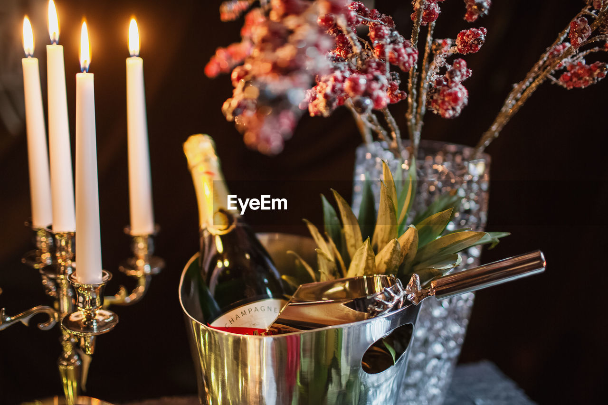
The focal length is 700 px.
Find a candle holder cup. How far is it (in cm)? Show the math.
Location: (89, 313)
Edges: (86, 353), (102, 270)
Apparent size = √((102 - 86)² + (353 - 270)²) = 85 px
Actual size ≈ 6.7 cm
Distance = focal length × actual size / apparent size = 700 × 6.7 / 85 = 55.2 cm
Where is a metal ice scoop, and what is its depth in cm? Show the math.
Location: (390, 294)
Edges: (269, 328), (543, 262)
Apparent size = √((543 - 269)² + (328 - 262)²) = 282 px
Actual size ≈ 22.1 cm
Distance = focal length × actual size / apparent size = 700 × 22.1 / 282 = 54.9 cm
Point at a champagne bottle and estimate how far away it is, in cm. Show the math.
Location: (229, 253)
Edges: (194, 136), (253, 331)
Apparent size = √((253 - 194)² + (331 - 136)²) = 204 px
Actual size ≈ 21.3 cm
Distance = focal length × actual size / apparent size = 700 × 21.3 / 204 = 73.1 cm
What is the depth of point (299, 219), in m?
0.919
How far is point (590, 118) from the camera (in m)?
0.895
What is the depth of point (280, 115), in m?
0.414
